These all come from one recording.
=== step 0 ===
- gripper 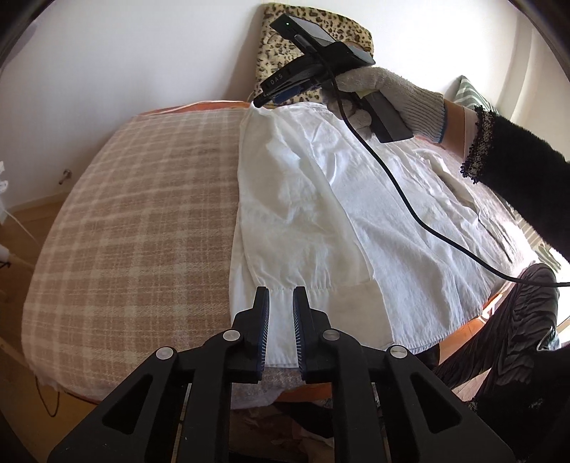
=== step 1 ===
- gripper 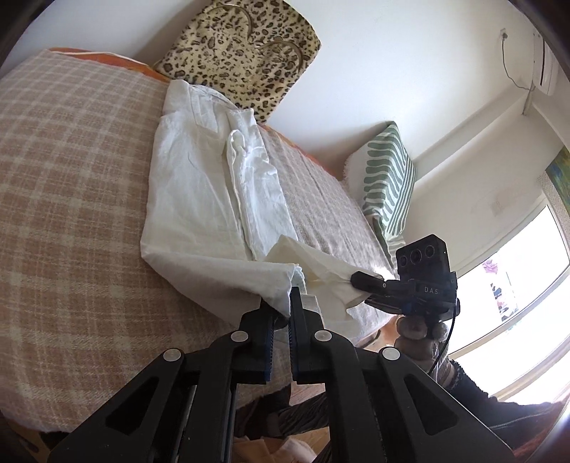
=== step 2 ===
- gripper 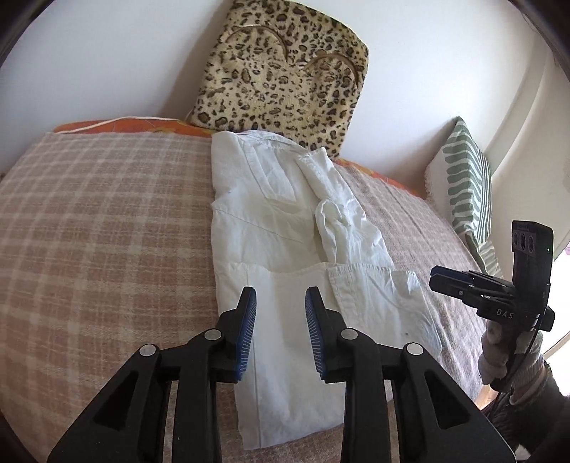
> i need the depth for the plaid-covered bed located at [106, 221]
166 millimeters
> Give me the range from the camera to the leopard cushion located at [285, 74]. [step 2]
367 millimeters
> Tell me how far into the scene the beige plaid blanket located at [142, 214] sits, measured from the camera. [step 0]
204 millimeters
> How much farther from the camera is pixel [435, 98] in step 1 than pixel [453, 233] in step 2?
139 millimeters
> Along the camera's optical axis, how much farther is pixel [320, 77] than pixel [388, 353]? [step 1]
515 millimeters
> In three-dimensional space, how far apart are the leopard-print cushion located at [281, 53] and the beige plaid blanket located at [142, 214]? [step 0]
543 millimeters
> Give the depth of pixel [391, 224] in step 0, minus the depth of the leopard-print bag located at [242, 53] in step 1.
-158 millimeters
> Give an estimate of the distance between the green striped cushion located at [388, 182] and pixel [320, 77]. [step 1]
541 millimeters
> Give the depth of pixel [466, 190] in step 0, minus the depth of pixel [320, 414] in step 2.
223 millimeters
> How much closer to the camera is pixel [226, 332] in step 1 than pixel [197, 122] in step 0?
211 millimeters
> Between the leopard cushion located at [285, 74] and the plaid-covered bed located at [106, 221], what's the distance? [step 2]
427 millimeters
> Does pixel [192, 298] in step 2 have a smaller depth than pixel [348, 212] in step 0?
Yes
